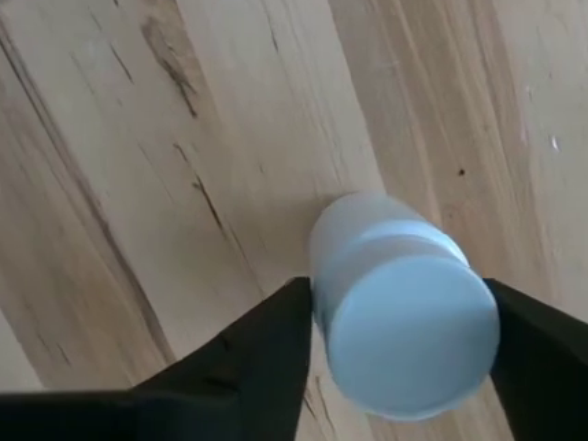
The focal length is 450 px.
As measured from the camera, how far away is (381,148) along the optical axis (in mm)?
146

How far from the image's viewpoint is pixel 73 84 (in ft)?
0.472

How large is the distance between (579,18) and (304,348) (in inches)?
5.52

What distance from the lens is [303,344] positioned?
9.2 centimetres

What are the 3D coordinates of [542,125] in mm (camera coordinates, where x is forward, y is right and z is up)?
(143, 86, 33)

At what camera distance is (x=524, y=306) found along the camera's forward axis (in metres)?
0.081

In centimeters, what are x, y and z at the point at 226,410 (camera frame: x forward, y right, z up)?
(5.5, -0.8, -2.3)

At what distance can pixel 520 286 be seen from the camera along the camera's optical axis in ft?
0.504

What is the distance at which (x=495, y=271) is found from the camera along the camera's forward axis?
6.01 inches

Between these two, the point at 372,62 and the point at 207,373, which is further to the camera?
the point at 372,62

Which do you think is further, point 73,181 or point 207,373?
point 73,181

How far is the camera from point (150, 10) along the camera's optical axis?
0.458ft

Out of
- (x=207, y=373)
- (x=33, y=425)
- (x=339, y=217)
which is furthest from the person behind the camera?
(x=339, y=217)

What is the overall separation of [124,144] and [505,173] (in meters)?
0.126

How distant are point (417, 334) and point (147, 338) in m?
0.106

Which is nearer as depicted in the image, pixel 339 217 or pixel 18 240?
pixel 339 217

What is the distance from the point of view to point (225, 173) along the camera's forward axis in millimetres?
148

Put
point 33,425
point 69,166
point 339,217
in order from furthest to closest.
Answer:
point 69,166 > point 339,217 > point 33,425

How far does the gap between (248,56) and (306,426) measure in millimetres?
130

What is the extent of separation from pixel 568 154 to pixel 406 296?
0.105m

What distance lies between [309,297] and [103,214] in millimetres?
86

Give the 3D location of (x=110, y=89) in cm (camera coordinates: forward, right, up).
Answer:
(14.4, -5.5, 4.0)

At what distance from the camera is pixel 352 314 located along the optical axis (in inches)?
3.28
